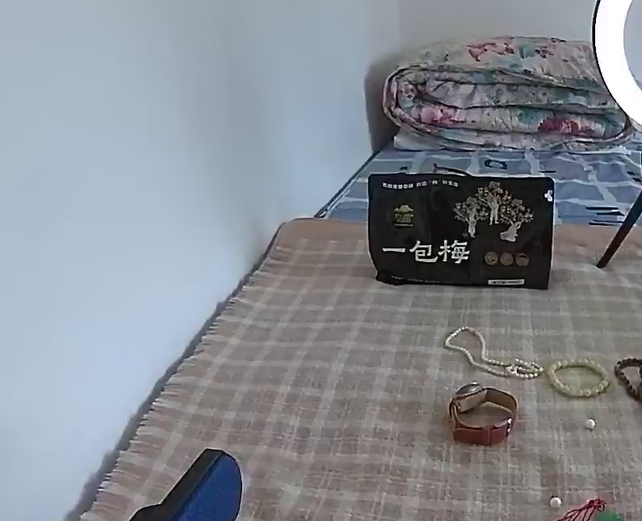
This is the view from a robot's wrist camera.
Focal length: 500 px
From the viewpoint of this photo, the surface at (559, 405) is 40 cm away.
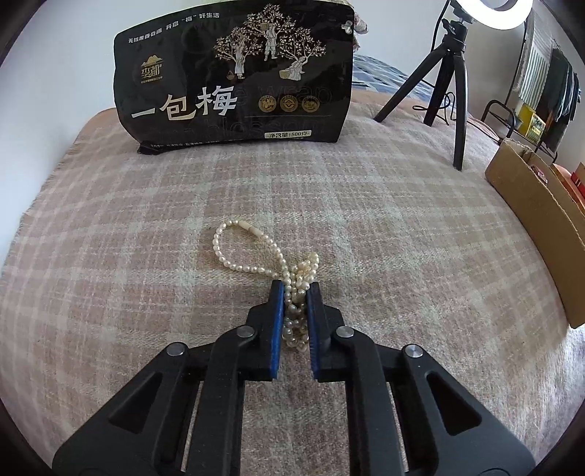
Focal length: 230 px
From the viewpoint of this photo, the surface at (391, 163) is 20 cm away.
